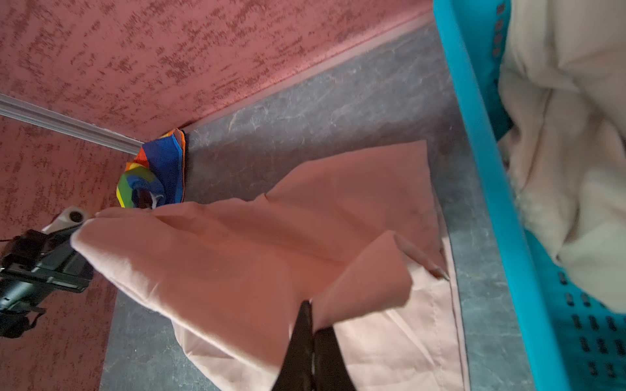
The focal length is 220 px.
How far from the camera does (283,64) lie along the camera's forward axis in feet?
1.32

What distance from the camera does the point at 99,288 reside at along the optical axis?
2.029 ft

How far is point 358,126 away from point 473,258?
0.20 metres

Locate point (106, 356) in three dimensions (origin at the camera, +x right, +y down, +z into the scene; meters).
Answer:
(-0.526, 0.407, 0.569)

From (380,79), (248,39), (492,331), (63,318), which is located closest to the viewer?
(492,331)

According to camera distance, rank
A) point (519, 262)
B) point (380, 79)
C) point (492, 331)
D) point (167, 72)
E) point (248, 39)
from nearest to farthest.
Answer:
point (519, 262)
point (492, 331)
point (380, 79)
point (248, 39)
point (167, 72)

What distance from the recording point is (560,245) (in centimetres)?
15.5

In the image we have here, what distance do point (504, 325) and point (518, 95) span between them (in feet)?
0.62

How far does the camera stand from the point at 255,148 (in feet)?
1.38

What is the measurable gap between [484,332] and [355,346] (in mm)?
130

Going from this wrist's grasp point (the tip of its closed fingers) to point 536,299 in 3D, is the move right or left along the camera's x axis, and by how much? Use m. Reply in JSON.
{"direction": "right", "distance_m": 0.126}

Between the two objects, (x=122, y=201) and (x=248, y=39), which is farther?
(x=122, y=201)

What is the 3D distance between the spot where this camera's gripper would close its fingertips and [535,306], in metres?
0.13

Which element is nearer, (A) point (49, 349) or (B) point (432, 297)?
(B) point (432, 297)

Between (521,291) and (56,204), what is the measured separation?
0.89m

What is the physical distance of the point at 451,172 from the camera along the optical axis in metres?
0.24

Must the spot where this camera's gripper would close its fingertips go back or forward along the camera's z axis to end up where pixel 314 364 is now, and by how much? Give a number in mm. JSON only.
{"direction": "back", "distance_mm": 29}

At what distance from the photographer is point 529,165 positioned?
0.534ft

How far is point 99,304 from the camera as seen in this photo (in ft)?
2.02

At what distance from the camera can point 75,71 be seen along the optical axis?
41.9 cm

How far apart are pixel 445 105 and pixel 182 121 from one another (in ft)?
2.02

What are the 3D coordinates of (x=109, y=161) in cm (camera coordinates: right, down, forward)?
(-60.8, -8.0, 66.8)

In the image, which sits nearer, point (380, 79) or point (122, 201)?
point (380, 79)

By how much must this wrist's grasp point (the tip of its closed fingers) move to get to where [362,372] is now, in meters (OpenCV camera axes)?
(0.061, 0.143, 0.153)

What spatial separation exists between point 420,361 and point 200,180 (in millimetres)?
488

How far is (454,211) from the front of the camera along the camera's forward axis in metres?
0.23

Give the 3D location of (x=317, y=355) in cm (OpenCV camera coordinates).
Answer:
(0.2, 4.7, 6.6)
